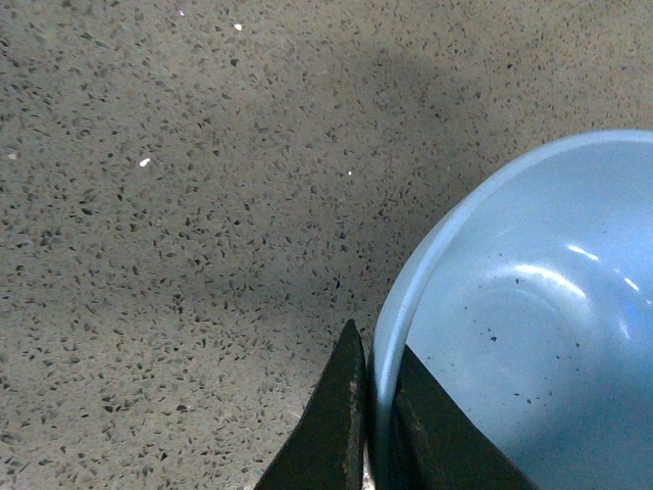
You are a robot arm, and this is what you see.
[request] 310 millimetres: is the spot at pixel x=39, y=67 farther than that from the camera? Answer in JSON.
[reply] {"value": false}
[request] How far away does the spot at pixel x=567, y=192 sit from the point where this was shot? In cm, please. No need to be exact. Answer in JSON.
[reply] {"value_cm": 12}
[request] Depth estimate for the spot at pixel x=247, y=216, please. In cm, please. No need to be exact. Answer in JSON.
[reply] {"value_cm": 15}
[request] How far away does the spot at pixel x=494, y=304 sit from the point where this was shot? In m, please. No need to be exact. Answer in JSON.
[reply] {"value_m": 0.14}
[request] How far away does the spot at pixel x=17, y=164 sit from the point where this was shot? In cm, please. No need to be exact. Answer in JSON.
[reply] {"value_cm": 13}
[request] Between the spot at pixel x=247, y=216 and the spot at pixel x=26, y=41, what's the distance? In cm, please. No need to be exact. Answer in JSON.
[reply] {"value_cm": 9}
